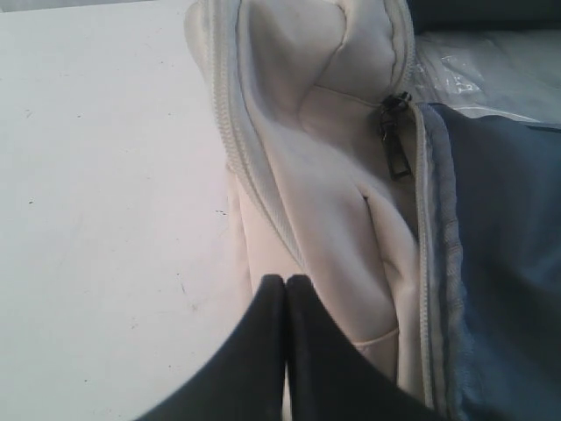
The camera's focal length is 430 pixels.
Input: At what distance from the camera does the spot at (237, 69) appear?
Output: The z-distance from the camera to the spot at (237, 69) is 0.144 metres.
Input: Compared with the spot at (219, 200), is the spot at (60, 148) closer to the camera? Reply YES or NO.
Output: NO.
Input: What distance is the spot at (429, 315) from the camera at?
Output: The image puts the spot at (429, 315) at a depth of 0.137 metres.
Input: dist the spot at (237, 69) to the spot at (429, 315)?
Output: In the real scene, the spot at (237, 69) and the spot at (429, 315) are separated by 0.101 metres, point to point.
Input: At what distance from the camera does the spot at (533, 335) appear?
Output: From where the picture was taken, the spot at (533, 335) is about 0.146 metres away.
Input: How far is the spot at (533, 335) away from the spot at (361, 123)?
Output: The real-world distance between the spot at (533, 335) and the spot at (361, 123) is approximately 0.103 metres.
